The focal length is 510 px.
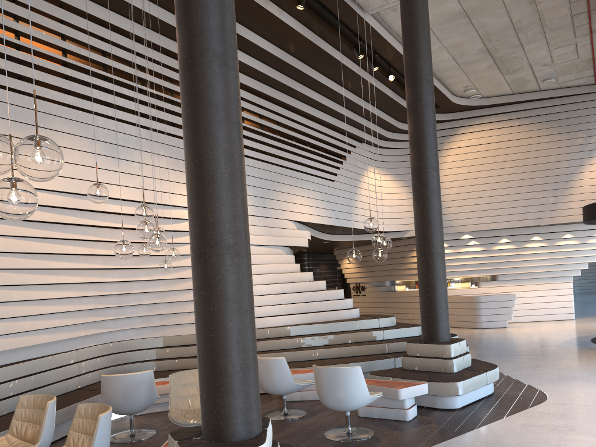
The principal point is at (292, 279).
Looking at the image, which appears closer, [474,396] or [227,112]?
[227,112]

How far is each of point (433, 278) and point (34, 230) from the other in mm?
4946

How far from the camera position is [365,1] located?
26.8 feet

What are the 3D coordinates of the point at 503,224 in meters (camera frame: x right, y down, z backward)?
(5.71, -1.46, -13.88)

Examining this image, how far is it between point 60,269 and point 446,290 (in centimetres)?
498

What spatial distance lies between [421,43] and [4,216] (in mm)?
6309

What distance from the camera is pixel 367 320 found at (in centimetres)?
880

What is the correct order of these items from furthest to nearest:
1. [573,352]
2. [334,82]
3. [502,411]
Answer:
[334,82] → [573,352] → [502,411]

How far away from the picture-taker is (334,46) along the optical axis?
9554 mm

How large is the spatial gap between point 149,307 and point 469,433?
4.97 meters

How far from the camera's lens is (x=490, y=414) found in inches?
228

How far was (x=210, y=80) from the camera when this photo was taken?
3.07 m

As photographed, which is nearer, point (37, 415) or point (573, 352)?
point (37, 415)

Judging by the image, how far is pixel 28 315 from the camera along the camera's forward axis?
5.96m

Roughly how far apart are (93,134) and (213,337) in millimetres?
4553

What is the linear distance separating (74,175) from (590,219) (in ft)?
30.7

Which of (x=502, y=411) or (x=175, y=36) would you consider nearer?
(x=502, y=411)

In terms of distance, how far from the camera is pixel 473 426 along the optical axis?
5397mm

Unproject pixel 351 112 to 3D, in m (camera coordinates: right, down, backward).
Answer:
(1.42, -3.97, -12.20)

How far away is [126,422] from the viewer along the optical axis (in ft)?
21.4

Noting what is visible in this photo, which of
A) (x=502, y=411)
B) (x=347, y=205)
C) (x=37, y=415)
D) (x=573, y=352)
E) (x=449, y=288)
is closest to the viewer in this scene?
(x=37, y=415)

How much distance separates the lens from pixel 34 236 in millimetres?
5887

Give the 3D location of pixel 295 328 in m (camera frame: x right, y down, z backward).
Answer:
(0.06, 0.82, -8.46)
